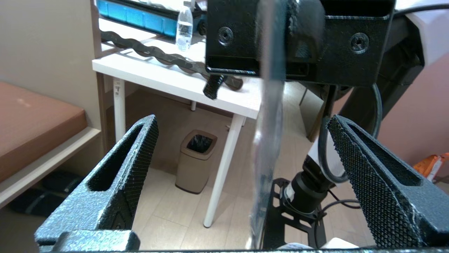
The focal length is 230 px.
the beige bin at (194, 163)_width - 16.8 cm.
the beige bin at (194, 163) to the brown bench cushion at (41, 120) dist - 65.6 cm.
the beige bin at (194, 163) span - 35.4 cm.
